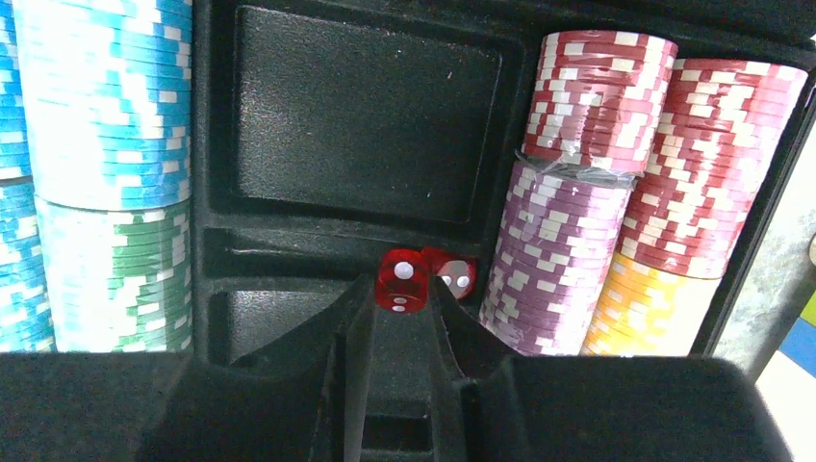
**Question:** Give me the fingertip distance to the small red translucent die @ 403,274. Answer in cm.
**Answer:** Distance is 0.8 cm.

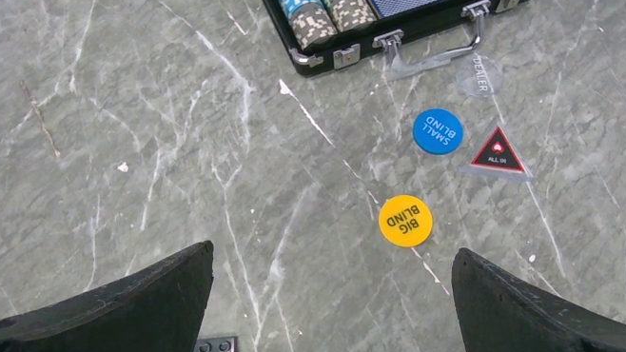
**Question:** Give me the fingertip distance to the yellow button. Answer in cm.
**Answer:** Distance is 24.0 cm.

